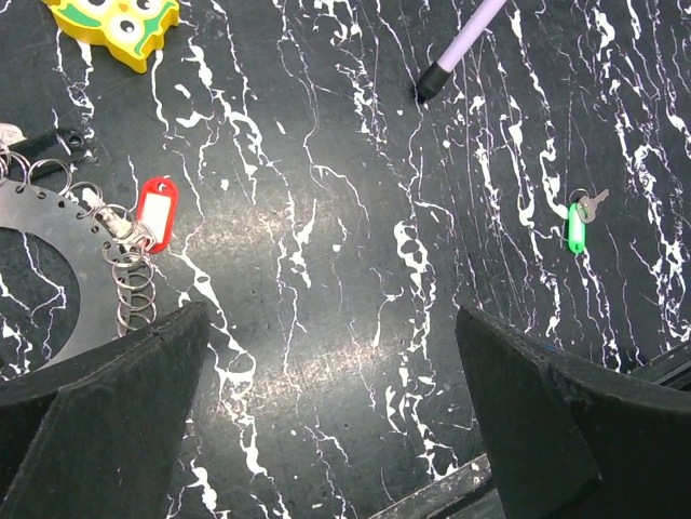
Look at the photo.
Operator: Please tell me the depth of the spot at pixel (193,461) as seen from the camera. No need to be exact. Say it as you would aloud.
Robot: twenty-seven centimetres
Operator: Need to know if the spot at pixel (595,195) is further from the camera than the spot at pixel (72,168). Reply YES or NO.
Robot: YES
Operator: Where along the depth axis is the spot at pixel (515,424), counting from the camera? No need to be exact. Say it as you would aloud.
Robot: ten centimetres
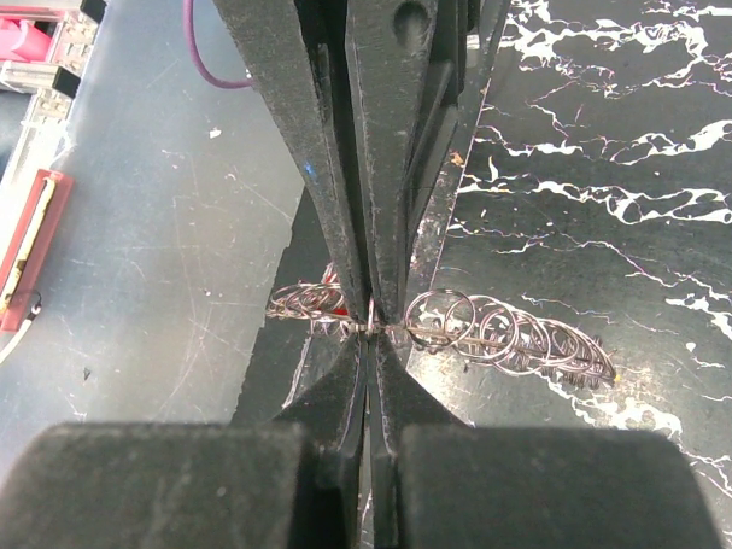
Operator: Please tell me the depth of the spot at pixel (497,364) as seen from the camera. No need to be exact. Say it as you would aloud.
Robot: thirty-seven centimetres
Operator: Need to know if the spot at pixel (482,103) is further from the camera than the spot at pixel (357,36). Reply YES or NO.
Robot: YES
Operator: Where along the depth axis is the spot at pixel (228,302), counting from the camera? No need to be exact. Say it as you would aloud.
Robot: forty-eight centimetres
